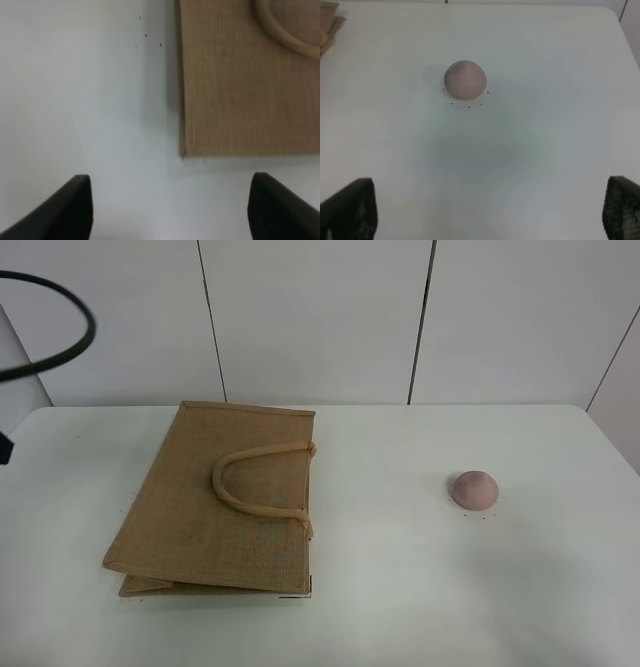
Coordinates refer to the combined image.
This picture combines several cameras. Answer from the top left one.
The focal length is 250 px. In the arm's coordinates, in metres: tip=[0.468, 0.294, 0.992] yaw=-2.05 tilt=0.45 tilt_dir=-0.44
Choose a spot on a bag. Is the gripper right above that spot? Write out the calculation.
Bag: pixel (239, 85)
Spot straight below the gripper: (161, 150)
Gap right in the image ≈ 0.097 m
Gap up in the image ≈ 0.087 m
Image right, in the arm's axes = (cos(yaw), sin(yaw)) = (cos(-2.05), sin(-2.05)) = (-0.461, -0.887)
Image up, in the arm's axes = (-sin(yaw), cos(yaw)) = (0.887, -0.461)
Move = gap right * image right + gap up * image up = 0.097 * (-0.461, -0.887) + 0.087 * (0.887, -0.461) = (0.032, -0.126) m
Target = tip + move = (0.468, 0.294) + (0.032, -0.126) = (0.500, 0.168) m
Length of the move = sqrt(0.032^2 + (-0.126)^2) = 0.130 m
Lined up (within 0.02 m)? 0.130 >= 0.02, so no
